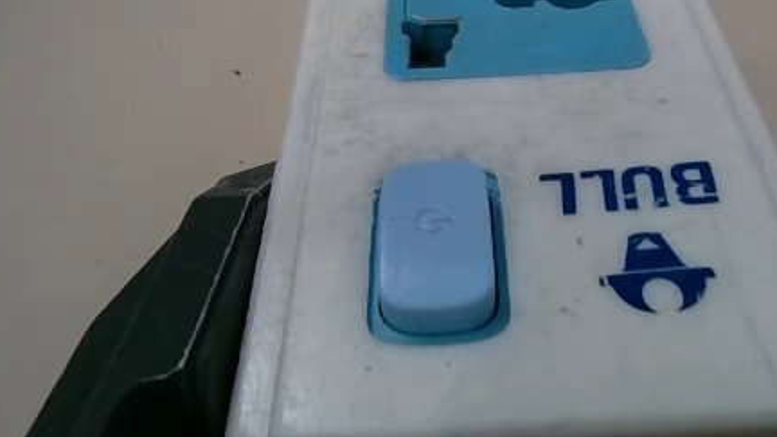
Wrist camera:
Input: For a grab at the centre of this view, which way would the grab be too far relative to the power strip, left or right?
Output: left
Input: Left or right: which direction should I push the power strip to close its gap with the photo's centre line?
Output: left
